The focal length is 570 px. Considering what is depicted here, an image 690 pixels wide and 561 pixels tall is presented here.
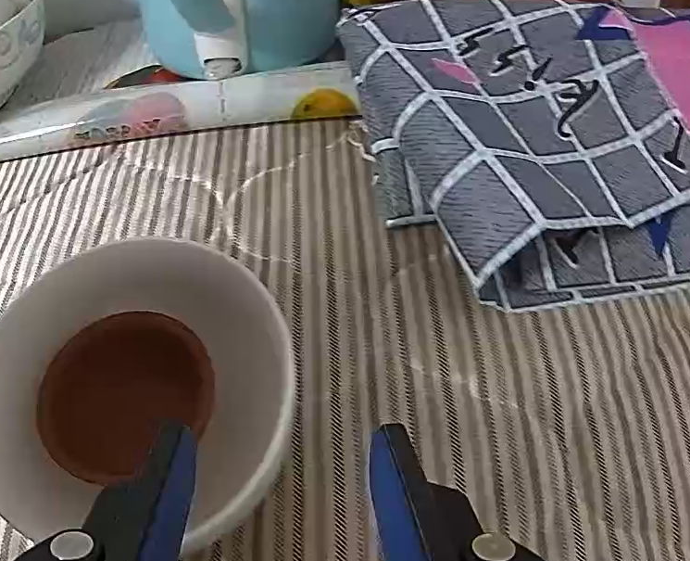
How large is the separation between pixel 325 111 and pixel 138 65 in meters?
0.176

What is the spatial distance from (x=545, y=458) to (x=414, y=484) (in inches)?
5.90

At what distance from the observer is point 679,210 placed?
274 mm

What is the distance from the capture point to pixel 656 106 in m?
0.279

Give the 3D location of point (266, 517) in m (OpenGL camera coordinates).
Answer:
(-0.029, -0.092, -0.206)

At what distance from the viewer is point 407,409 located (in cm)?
23.4

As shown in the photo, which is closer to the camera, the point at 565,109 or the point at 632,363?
the point at 632,363

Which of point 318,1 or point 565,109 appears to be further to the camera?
point 318,1

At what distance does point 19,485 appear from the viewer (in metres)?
0.163

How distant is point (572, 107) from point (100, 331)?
0.262 m

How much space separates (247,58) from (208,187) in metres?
0.094

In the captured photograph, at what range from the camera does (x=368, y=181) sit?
315 millimetres

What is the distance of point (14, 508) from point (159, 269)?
0.347 ft

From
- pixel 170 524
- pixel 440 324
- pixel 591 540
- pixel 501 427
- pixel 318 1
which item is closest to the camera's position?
pixel 170 524

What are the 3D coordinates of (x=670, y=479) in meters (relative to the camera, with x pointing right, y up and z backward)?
(0.145, -0.085, -0.210)

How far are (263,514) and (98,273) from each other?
115 mm

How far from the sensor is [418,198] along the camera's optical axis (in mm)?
282

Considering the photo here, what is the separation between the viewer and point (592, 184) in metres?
0.267

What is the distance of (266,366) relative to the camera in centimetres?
18.8

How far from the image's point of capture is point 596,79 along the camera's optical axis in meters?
0.288

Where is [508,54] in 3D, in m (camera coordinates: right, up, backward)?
(0.092, 0.124, -0.289)

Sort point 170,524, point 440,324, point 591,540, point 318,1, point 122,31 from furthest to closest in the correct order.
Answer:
point 122,31
point 318,1
point 440,324
point 591,540
point 170,524

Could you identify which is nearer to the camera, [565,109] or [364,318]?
[364,318]
